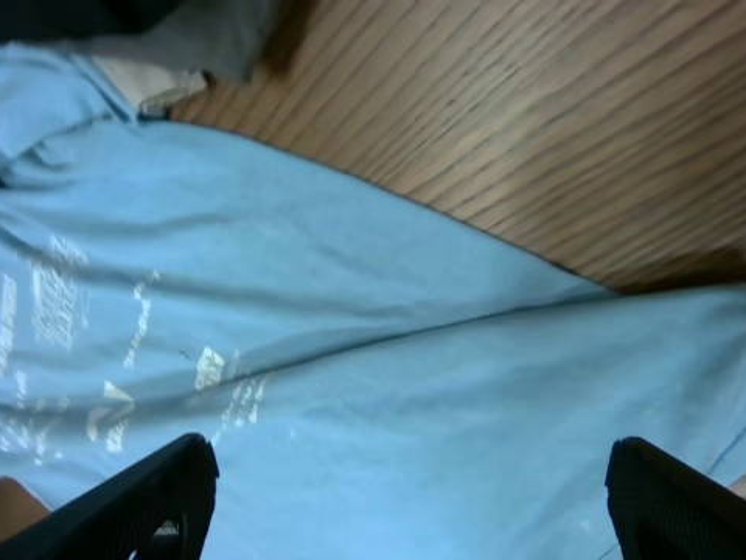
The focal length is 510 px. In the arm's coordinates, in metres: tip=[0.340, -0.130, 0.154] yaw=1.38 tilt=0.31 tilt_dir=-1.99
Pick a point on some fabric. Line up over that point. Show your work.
Fabric: at (177, 285)
Where the gripper would land: (516, 236)
Offset right in the picture ~ -0.210 m
Offset up in the picture ~ -0.053 m
Picture right, in the arm's axes = (cos(yaw), sin(yaw)) = (cos(1.38), sin(1.38)) = (0.190, 0.982)
Picture up, in the arm's axes = (-sin(yaw), cos(yaw)) = (-0.982, 0.190)
Move = offset right * picture right + offset up * picture up = -0.210 * (0.190, 0.982) + (-0.053) * (-0.982, 0.190) = (0.012, -0.216) m
Target = tip + move = (0.340, -0.130) + (0.012, -0.216) = (0.352, -0.346) m
Length of the move = sqrt(0.012**2 + (-0.216)**2) = 0.216 m
Lined up before the move (within 0.02 m)? 0.216 >= 0.02, so no
